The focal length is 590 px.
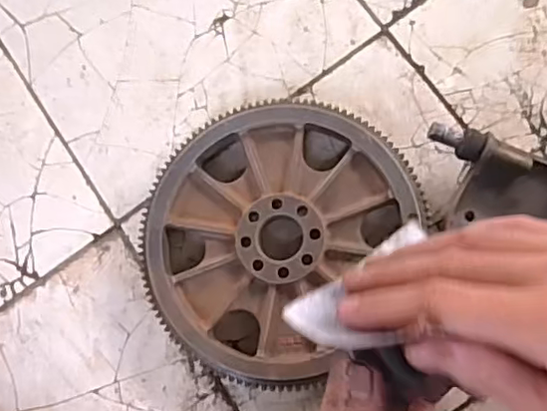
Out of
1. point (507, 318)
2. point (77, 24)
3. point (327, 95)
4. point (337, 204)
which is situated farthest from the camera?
point (77, 24)

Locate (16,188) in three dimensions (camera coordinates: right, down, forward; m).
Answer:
(-0.330, -0.021, 0.764)

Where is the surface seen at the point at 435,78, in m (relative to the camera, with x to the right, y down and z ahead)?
(0.194, -0.150, 0.714)

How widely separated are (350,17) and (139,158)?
12.33 inches

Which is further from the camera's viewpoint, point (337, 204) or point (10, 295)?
point (10, 295)

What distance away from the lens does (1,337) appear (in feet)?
2.38

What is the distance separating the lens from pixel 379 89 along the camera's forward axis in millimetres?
721

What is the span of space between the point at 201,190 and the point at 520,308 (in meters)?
0.54

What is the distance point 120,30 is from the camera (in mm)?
796

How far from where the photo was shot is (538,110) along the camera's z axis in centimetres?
68.9

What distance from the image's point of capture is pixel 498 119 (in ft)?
2.27

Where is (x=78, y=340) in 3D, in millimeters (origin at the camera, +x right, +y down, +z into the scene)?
(-238, 165, 710)

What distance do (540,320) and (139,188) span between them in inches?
24.11

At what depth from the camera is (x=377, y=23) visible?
2.411 ft

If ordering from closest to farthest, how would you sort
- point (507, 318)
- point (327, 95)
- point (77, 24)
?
point (507, 318)
point (327, 95)
point (77, 24)

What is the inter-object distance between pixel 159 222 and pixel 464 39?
1.379ft

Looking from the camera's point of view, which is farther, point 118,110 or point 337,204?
point 118,110

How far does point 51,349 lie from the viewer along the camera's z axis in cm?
71.3

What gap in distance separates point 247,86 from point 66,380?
421mm

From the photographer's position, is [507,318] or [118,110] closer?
[507,318]

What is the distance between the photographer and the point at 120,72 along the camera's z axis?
2.565ft

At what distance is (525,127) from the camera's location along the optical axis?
2.254 feet

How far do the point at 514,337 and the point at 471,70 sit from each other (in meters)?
0.58
